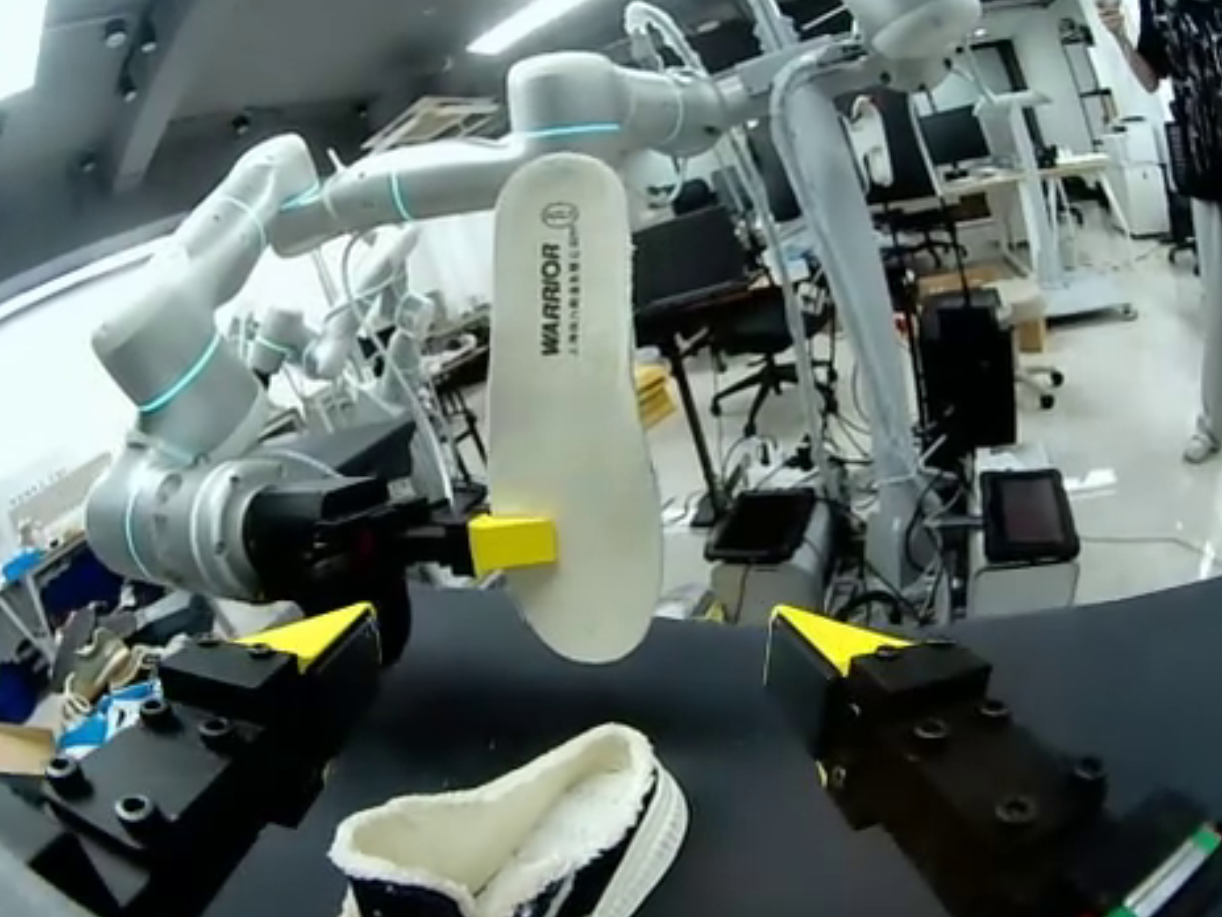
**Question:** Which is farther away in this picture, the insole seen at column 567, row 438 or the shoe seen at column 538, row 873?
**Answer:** The insole.

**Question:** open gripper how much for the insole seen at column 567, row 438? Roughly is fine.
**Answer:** About 7 cm.

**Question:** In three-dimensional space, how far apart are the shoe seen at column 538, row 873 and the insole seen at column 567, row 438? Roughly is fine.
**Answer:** About 19 cm.

